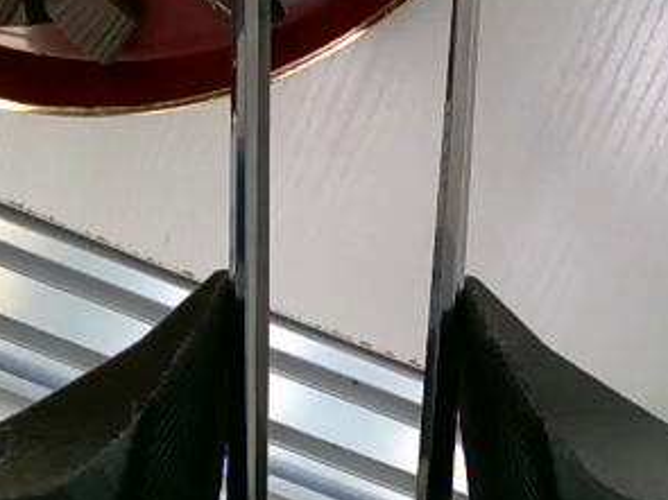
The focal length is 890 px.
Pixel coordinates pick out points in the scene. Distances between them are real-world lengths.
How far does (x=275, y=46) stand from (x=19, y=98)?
0.08 metres

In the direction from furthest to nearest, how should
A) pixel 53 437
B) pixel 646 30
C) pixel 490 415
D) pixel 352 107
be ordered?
pixel 352 107 → pixel 646 30 → pixel 490 415 → pixel 53 437

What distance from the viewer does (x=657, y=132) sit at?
264 millimetres

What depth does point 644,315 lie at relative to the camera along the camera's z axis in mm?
291

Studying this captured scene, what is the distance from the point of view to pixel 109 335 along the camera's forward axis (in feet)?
1.07

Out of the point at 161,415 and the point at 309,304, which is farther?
the point at 309,304

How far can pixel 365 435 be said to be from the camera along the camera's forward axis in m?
0.33

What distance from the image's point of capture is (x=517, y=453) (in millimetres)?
82

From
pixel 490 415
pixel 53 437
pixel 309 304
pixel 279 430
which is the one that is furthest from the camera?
pixel 279 430

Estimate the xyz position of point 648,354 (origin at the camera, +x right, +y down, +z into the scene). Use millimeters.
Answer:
(106, 35, 297)

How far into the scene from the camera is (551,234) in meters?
0.28

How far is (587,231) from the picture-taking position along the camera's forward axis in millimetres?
281

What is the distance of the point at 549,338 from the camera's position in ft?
0.98

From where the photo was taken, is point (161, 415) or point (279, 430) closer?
point (161, 415)

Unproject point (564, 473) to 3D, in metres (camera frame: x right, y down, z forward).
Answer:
(0.019, 0.018, 0.072)

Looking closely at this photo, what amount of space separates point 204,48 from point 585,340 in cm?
15.7

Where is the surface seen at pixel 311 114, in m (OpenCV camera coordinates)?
(-0.007, -0.043, 0.277)

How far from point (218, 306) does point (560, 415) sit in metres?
0.05

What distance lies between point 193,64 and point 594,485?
219mm

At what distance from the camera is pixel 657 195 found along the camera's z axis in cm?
27.2

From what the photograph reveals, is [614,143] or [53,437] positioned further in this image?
[614,143]

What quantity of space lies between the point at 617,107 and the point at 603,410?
0.627 ft

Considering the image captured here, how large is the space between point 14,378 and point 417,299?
15.6 centimetres
